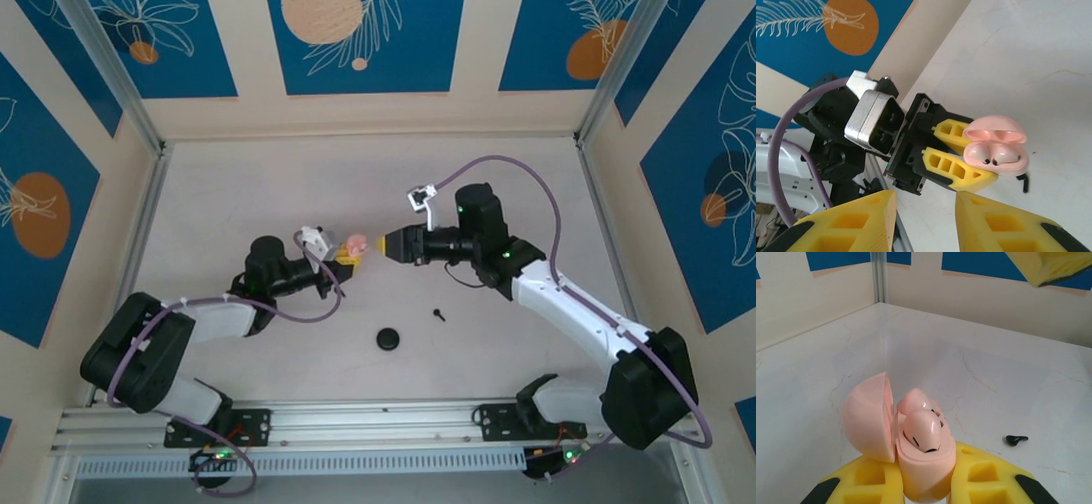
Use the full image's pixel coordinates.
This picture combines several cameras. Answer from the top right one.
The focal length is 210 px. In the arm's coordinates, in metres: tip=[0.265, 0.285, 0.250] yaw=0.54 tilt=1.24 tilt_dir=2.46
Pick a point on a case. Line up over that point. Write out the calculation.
Case: pixel (997, 144)
Where the gripper would land: (1073, 247)
Error right in the picture ≈ 0.011 m (measured in the arm's xy plane; from this camera angle, the point appears left of the landing spot)
Error up in the picture ≈ 0.054 m
Picture right, in the arm's axes = (cos(yaw), sin(yaw)) = (cos(0.54), sin(0.54)) = (0.858, 0.514)
Picture up, in the arm's axes = (-sin(yaw), cos(yaw)) = (-0.514, 0.858)
Move = error right · picture right + error up · picture up = 0.011 · (0.858, 0.514) + 0.054 · (-0.514, 0.858) = (-0.018, 0.052) m
New position = tip + move = (0.265, 0.285) + (-0.018, 0.052) = (0.247, 0.337) m
Length of the move = √((-0.018)² + 0.052²) = 0.055 m
Lined up before moving (within 0.02 m)? 0.055 ≥ 0.02, so no
